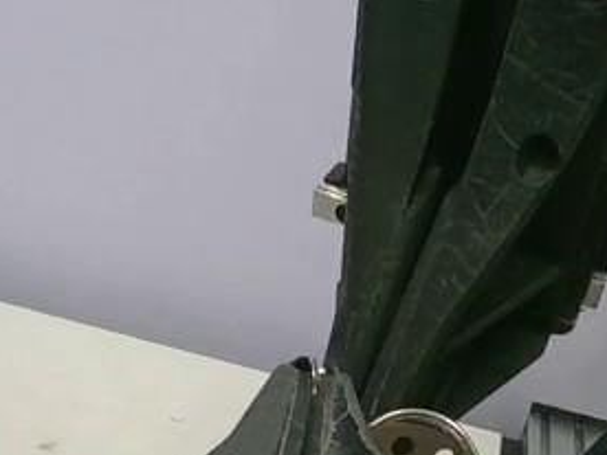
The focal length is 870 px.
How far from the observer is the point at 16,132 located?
0.818 metres

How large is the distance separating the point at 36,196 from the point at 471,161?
2.364 feet

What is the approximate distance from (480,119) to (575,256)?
37 mm

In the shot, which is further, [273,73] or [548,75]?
[273,73]

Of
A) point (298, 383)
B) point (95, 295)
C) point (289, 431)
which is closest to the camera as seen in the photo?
point (289, 431)

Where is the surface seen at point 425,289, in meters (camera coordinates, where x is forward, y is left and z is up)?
(0.167, -0.024, -0.012)

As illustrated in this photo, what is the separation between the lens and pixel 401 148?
0.174m

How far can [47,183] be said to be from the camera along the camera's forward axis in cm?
82.4

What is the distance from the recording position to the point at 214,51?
748 millimetres

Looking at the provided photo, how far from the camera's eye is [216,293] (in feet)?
2.660

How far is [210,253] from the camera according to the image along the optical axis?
31.54 inches

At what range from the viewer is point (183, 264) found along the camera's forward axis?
0.811m

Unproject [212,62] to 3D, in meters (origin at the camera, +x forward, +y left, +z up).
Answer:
(0.751, 0.077, 0.139)

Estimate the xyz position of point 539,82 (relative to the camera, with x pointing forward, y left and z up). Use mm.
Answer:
(164, -45, 27)

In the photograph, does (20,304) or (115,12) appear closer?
(115,12)

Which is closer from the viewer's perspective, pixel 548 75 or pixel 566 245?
pixel 548 75

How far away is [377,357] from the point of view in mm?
170

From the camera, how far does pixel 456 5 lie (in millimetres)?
169

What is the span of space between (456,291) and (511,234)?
0.015 metres

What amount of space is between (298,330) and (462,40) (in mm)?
643

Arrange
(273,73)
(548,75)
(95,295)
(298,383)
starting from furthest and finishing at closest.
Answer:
(95,295), (273,73), (548,75), (298,383)

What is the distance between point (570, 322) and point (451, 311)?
2.07 inches

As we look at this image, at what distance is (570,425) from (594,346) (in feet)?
0.242
